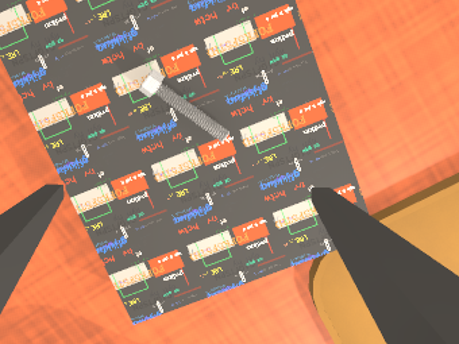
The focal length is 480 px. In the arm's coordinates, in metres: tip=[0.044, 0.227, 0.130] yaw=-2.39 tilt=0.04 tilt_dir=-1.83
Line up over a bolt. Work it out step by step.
Bolt: at (181, 104)
Spot straight below the gripper: (180, 111)
Offset right in the picture ~ 0.001 m
Offset up in the picture ~ 0.005 m
Picture right, in the arm's axes = (cos(yaw), sin(yaw)) = (cos(-2.39), sin(-2.39)) = (-0.731, -0.683)
Picture up, in the arm's axes = (-sin(yaw), cos(yaw)) = (0.683, -0.731)
Move = offset right * picture right + offset up * picture up = 0.001 * (-0.731, -0.683) + 0.005 * (0.683, -0.731) = (0.003, -0.004) m
Goal = tip + move = (0.044, 0.227) + (0.003, -0.004) = (0.047, 0.223) m
Distance to move = sqrt(0.003**2 + (-0.004)**2) = 0.005 m
Lined up already (within 0.02 m)? 0.005 < 0.02, so yes
